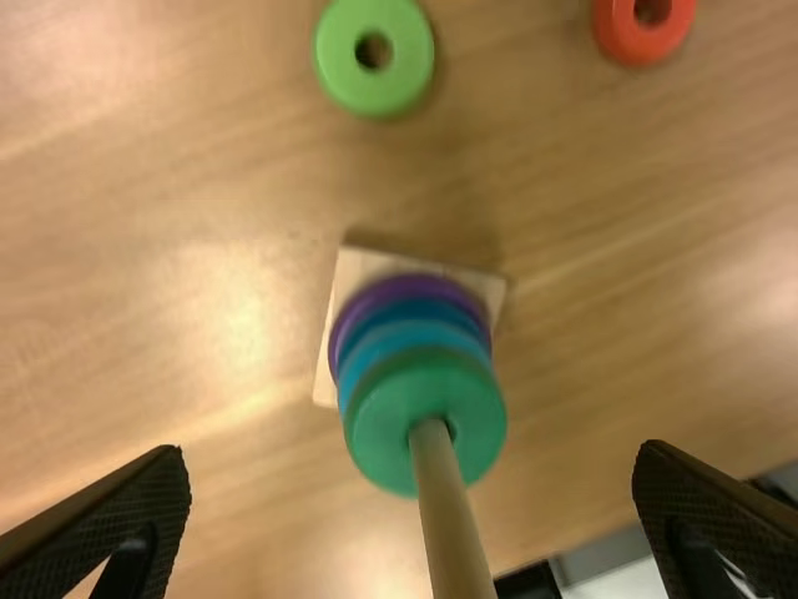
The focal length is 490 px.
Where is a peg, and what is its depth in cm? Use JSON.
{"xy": [447, 512], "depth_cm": 13.1}
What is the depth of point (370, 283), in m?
0.232
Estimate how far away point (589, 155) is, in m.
0.244
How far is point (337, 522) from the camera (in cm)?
29.6
